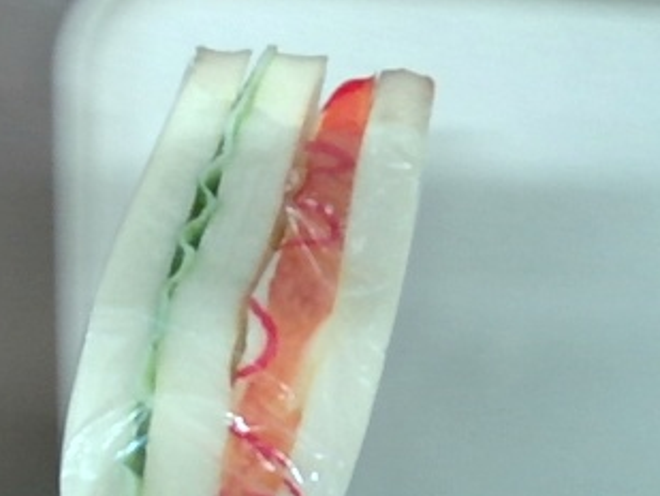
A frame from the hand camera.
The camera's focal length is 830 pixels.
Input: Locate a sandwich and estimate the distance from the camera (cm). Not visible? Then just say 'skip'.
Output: (250, 370), 12.3 centimetres
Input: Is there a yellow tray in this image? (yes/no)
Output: No
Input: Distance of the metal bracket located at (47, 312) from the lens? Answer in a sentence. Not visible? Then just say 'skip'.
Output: skip
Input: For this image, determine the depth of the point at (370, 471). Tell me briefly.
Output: Somewhere near 28.0 centimetres.
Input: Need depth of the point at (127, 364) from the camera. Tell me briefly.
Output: Close to 12.3 centimetres.
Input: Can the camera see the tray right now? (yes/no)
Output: Yes
